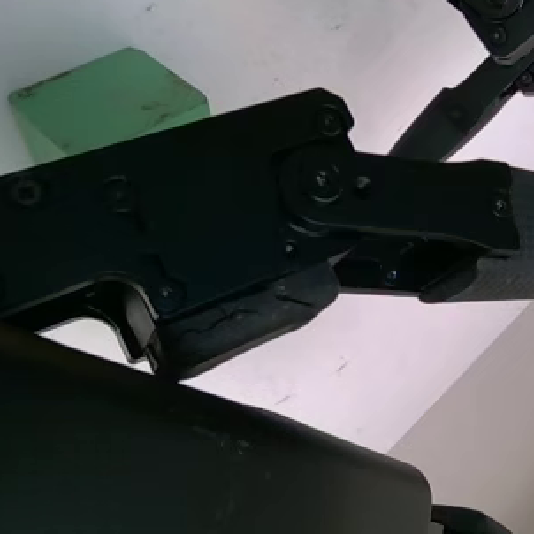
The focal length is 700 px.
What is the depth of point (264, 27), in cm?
28.4
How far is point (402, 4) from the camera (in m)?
0.34
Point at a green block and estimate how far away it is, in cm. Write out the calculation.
Position in the image: (122, 96)
Opposite edges: (18, 125), (179, 79)
Size in the image = √((179 − 18)² + (125 − 79)²) = 167 px
Physical size ≈ 5.4 cm
Depth = focal length × physical size ÷ size in the image = 700 × 5.4 ÷ 167 = 22.6 cm
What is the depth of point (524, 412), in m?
0.80
